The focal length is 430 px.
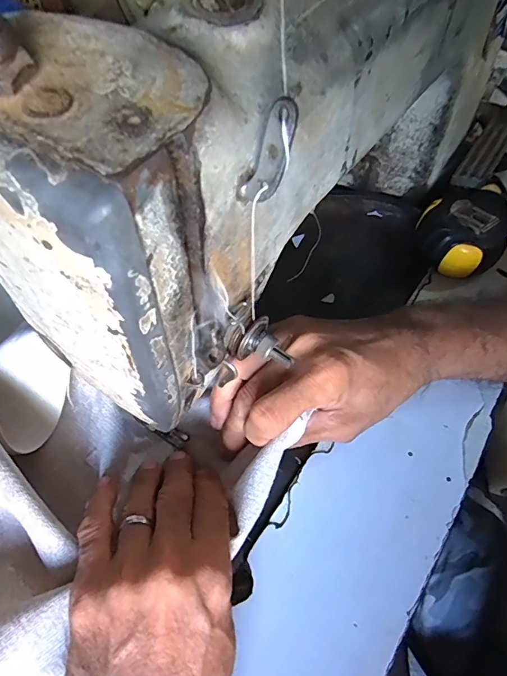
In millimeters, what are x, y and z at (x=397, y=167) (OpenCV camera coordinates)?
(121, -143, 378)

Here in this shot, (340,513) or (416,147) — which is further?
(416,147)

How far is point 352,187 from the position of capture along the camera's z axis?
1.364 ft

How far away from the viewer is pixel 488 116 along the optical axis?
0.427 m

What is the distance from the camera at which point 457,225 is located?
359mm

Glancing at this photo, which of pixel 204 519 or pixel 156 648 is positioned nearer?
pixel 156 648

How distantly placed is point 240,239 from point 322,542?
0.685 feet

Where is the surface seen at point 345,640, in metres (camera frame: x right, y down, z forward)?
(0.052, 0.172, 0.241)

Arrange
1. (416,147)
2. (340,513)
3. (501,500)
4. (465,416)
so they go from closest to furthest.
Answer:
1. (340,513)
2. (465,416)
3. (416,147)
4. (501,500)

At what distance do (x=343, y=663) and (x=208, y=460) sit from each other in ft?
0.456

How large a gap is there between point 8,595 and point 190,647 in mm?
127

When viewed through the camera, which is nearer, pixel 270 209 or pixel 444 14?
pixel 270 209

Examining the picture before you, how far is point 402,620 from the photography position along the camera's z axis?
9.68 inches

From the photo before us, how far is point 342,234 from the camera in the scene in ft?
1.367

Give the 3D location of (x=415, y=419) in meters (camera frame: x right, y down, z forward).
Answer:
(0.115, 0.059, 0.312)

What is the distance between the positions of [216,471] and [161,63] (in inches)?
9.34

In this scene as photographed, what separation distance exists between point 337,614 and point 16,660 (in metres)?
0.170

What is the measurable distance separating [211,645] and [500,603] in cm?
36.6

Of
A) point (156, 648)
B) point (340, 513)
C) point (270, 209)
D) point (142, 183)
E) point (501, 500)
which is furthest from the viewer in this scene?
point (501, 500)

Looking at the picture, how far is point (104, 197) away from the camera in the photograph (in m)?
0.089

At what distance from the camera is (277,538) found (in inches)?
10.56

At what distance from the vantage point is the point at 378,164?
0.379 metres

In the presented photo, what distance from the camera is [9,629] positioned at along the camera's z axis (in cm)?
20.3
